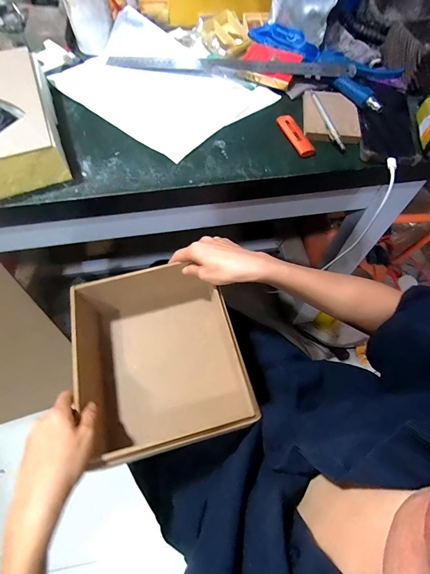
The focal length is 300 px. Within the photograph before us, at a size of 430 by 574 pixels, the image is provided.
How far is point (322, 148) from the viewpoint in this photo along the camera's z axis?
425 millimetres

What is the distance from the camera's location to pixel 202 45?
507mm

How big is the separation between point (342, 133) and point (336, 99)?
74 millimetres

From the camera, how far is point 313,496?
0.793 feet

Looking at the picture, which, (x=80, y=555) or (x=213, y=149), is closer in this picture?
(x=213, y=149)

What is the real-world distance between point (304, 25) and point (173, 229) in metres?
0.41

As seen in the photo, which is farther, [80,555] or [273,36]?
[80,555]

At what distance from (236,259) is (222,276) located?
0.097 ft

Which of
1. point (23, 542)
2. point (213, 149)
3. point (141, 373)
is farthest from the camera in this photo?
point (141, 373)

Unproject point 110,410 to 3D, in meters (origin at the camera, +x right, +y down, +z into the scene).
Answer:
(-0.165, 0.195, 0.468)

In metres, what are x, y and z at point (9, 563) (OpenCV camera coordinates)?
(-0.171, 0.230, 0.246)

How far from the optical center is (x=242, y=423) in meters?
0.36

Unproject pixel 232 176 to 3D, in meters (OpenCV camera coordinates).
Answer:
(0.025, -0.151, 0.405)

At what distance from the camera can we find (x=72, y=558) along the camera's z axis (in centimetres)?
77.5

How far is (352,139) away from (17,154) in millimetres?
441

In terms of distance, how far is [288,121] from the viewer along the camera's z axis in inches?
17.39

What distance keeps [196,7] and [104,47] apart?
0.624 feet

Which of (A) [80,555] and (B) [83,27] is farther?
(A) [80,555]

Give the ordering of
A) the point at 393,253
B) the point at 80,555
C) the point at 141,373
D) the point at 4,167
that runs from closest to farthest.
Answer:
the point at 4,167, the point at 141,373, the point at 80,555, the point at 393,253

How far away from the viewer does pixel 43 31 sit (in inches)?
20.67

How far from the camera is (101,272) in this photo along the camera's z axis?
3.389 feet

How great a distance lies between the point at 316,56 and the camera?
50.3cm

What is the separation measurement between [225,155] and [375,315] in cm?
29.7
